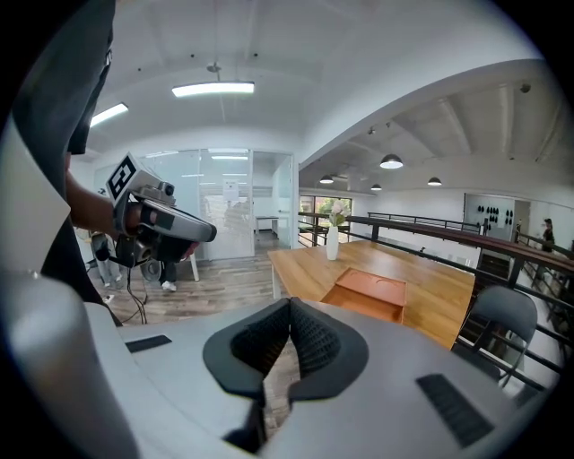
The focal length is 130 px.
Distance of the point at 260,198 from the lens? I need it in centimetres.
463.8 centimetres
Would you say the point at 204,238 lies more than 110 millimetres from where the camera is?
Yes
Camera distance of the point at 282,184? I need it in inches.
148.2 inches
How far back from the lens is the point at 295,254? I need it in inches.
38.5 inches
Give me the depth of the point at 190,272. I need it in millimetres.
2111 millimetres
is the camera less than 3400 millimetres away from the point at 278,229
No
